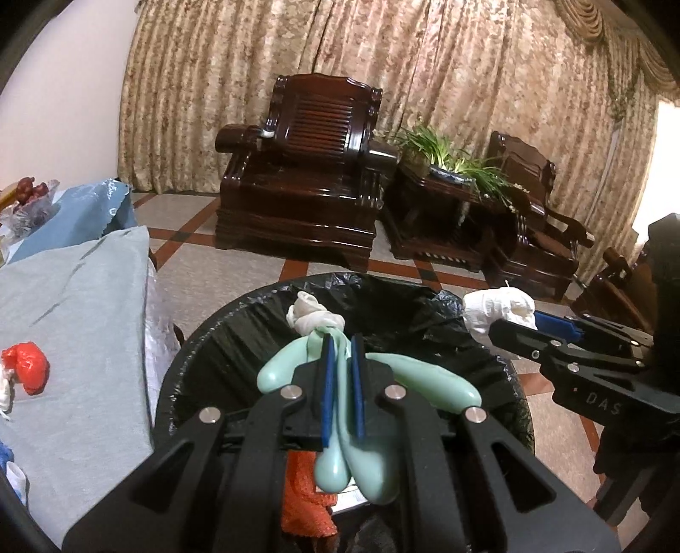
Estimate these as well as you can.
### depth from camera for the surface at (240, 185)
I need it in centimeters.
Somewhere near 108.4 cm.

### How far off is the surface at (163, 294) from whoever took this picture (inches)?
Roughly 13.5 in from the viewpoint.

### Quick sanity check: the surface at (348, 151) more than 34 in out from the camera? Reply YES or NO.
YES

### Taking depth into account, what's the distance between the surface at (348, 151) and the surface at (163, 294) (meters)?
The distance is about 1.468 m.

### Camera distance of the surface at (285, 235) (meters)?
The camera is 1.214 m from the surface at (285, 235).

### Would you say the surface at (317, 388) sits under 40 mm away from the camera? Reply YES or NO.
NO

